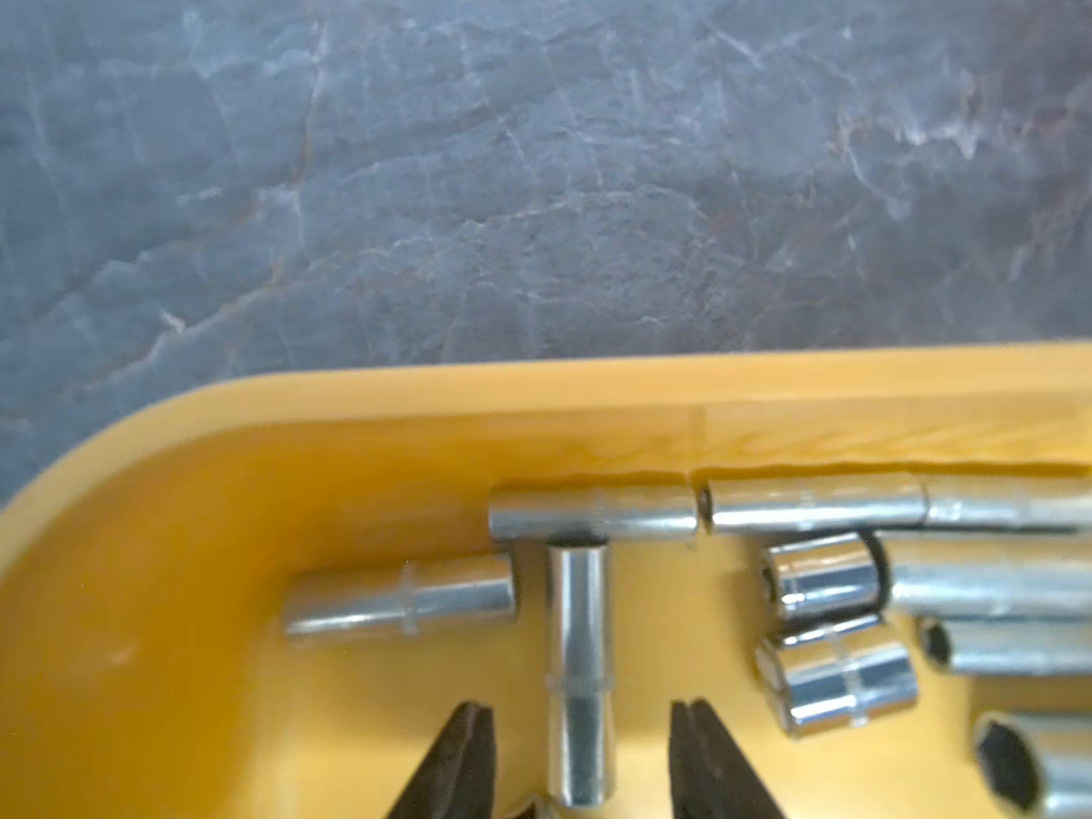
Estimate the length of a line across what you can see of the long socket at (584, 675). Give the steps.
Physical size: about 1.3 cm
Edges: (549, 675), (613, 675)
Size in pixels = 613 - 549 = 64 px
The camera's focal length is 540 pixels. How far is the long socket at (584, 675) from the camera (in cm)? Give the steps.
Distance = focal length * physical size / size in pixels = 540 * 1.3 / 64 = 11.0 cm
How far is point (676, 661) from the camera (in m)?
0.123
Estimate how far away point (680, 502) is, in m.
0.118
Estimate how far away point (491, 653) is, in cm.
12.3
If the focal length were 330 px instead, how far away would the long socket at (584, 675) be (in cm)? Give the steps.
Distance = focal length * physical size / size in pixels = 330 * 1.3 / 64 = 6.7 cm
